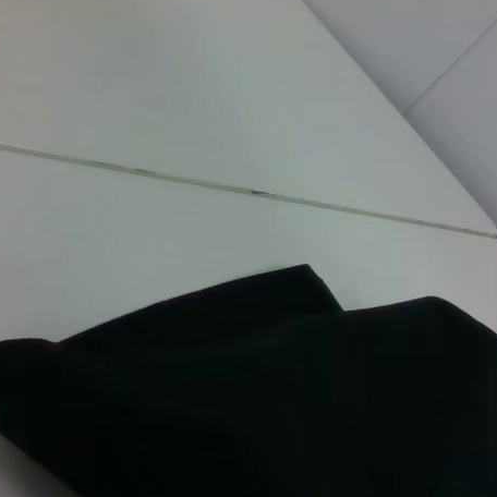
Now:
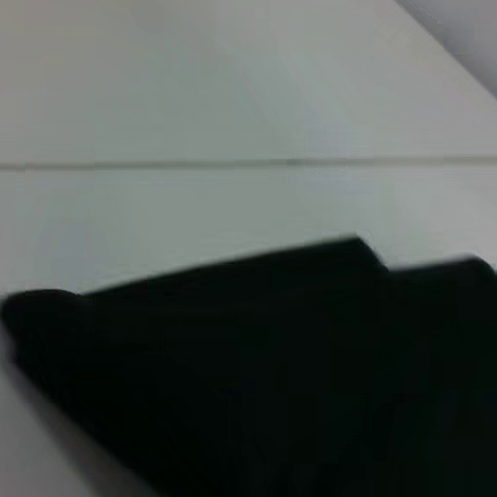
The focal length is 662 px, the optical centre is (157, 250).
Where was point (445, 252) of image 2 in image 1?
[391, 296]
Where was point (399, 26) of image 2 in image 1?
[360, 86]
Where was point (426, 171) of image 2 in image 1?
[377, 219]
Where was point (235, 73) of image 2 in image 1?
[201, 95]
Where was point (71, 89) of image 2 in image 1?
[31, 76]
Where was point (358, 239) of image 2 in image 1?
[307, 268]
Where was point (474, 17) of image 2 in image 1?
[432, 88]
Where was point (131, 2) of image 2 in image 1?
[104, 11]
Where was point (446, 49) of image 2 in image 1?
[402, 116]
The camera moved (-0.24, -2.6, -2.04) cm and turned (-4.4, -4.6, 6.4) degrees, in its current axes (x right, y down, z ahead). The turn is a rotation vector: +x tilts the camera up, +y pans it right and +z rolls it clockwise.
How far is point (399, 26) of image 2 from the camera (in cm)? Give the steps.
Same point in image 1: (360, 86)
Lens distortion: small
Without the rotation = (360, 86) rotated by (4.4, 4.6, -6.4) degrees = (402, -1)
Shift in y = -1 - 26 = -27 px
Pixels from centre = -1 - 250 = -251 px
Depth = (focal length × move down - pixels from centre × move ahead) / shift = (662 × (-2.6) - (-251) × (-2.04)) / (-27) = (-1721.2 - 512.04) / (-27) = -2233.24 / (-27) = 82.7 cm
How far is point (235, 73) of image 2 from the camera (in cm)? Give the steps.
Same point in image 1: (201, 95)
Lens distortion: small
Without the rotation = (201, 95) rotated by (4.4, 4.6, -6.4) degrees = (235, 32)
Shift in y = 32 - 73 = -41 px
Pixels from centre = 32 - 250 = -218 px
Depth = (focal length × move down - pixels from centre × move ahead) / shift = (662 × (-2.6) - (-218) × (-2.04)) / (-41) = (-1721.2 - 444.72) / (-41) = -2165.92 / (-41) = 52.8 cm
